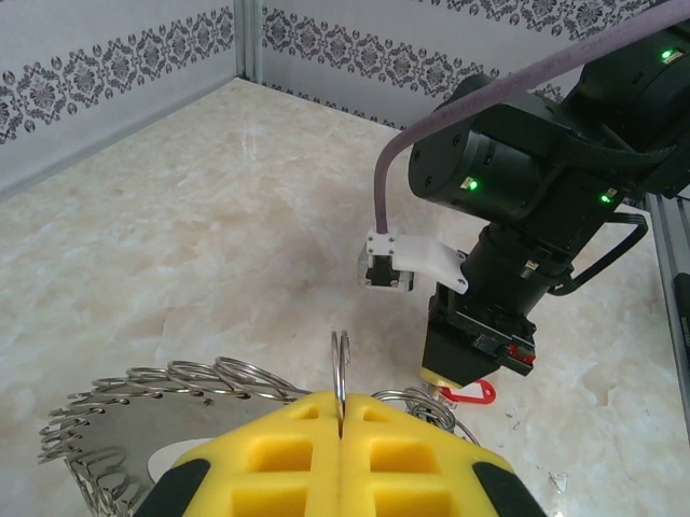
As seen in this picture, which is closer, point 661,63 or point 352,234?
point 661,63

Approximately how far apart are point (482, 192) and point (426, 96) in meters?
0.564

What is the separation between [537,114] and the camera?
0.675ft

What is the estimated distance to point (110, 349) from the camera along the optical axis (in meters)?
0.350

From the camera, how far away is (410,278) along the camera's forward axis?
29.7cm

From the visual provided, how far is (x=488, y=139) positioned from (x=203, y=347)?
0.911 ft

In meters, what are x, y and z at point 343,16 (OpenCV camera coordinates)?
(0.009, -0.411, 0.705)

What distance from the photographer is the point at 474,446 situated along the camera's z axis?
0.225 feet

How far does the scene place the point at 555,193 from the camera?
9.36 inches

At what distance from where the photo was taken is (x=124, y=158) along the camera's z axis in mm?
545

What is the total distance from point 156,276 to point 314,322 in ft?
0.528

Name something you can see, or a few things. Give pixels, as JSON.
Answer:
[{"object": "red-tagged key", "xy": [474, 391]}, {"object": "silvery keys", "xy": [140, 404]}]

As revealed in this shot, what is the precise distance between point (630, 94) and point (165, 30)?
2.089ft

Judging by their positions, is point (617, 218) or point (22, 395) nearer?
point (617, 218)

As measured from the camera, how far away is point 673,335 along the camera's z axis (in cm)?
43.8

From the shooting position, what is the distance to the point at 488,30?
625mm

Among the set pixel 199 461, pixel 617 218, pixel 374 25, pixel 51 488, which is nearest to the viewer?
pixel 199 461

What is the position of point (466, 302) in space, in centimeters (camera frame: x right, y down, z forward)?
(8.5, 2.7, 28.2)
